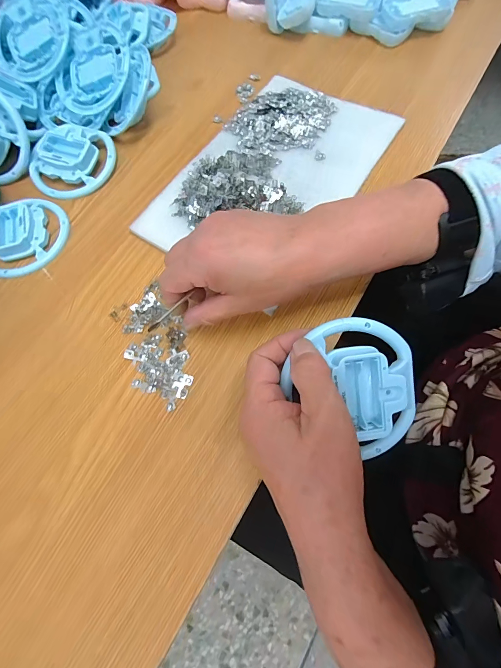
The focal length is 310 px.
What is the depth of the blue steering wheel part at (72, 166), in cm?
37.7
